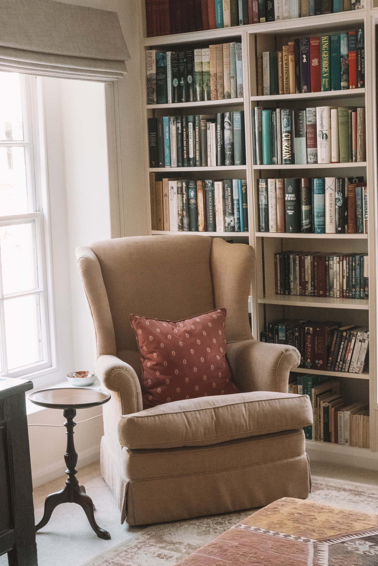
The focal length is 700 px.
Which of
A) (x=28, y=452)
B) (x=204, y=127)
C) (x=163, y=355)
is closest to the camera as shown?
(x=28, y=452)

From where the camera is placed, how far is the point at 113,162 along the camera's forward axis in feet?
11.7

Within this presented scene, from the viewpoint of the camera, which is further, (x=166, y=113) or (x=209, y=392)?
(x=166, y=113)

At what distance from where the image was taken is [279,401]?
282 cm

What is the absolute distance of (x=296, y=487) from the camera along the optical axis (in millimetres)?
2886

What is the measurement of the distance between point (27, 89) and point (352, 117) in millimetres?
1544

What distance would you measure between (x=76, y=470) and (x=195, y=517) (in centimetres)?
65

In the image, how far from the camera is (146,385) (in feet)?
9.74

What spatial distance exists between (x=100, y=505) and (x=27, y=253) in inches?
49.7

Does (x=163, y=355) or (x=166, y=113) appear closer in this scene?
(x=163, y=355)

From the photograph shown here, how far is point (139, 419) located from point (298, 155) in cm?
154

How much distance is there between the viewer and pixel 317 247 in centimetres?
374

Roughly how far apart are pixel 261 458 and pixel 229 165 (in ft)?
4.94

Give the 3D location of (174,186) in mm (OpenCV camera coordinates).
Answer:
(-76, -512, 3731)

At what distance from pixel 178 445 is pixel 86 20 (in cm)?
200

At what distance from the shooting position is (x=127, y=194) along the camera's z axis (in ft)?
12.0

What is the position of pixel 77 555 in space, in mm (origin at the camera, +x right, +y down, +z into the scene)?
(-415, 1014, 2581)

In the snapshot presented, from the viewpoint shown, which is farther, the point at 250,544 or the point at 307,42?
the point at 307,42

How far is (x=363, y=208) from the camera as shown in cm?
325

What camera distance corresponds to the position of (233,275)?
3.35m

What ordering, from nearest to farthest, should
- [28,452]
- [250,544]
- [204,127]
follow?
[250,544], [28,452], [204,127]

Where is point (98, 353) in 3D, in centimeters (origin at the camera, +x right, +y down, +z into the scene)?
(-40, 31, 311)

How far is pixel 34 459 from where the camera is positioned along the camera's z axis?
10.6ft
